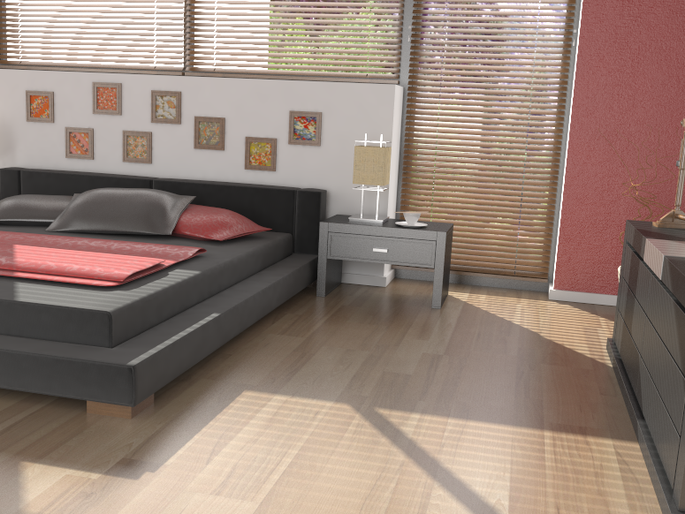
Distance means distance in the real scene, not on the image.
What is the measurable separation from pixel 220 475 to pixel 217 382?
0.77 metres

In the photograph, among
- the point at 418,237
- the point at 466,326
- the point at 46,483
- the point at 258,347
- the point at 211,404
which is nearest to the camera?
the point at 46,483

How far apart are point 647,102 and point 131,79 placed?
3.08 meters

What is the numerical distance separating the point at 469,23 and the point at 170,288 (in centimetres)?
265

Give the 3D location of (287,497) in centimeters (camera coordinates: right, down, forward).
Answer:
(-14, 63, 205)

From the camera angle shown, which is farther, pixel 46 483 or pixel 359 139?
pixel 359 139

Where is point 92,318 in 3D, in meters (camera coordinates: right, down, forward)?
(-0.84, 0.21, 2.64)

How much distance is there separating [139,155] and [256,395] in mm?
2674

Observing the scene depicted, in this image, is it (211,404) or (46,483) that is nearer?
(46,483)

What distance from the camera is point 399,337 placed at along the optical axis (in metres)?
3.64

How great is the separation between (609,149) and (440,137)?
0.99m

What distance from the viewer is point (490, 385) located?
119 inches

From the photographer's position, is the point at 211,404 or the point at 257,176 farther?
the point at 257,176

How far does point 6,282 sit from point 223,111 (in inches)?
85.1

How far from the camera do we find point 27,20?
5343 mm

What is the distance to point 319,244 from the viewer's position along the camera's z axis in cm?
435

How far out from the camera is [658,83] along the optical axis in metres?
4.33

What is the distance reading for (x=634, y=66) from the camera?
14.3 feet

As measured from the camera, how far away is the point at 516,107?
468cm

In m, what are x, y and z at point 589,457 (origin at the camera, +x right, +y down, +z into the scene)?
(0.76, 0.62, 2.41)

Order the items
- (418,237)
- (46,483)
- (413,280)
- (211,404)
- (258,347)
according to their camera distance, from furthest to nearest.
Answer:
(413,280)
(418,237)
(258,347)
(211,404)
(46,483)

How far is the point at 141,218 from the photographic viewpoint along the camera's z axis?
418cm

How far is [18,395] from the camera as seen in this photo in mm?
2676
